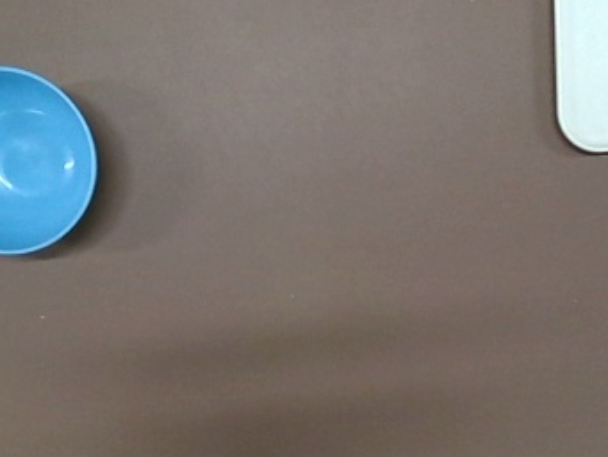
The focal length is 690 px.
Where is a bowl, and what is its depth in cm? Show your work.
Pixel: (2, 149)
Edge pixels: (3, 66), (3, 254)
Size in pixels = 254 − 66 = 188 px
True size ≈ 13.6 cm
Distance = focal length × true size / size in pixels = 690 × 13.6 / 188 = 49.9 cm
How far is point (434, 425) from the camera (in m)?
0.576
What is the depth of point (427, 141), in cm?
54.7
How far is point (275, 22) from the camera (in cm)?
53.4
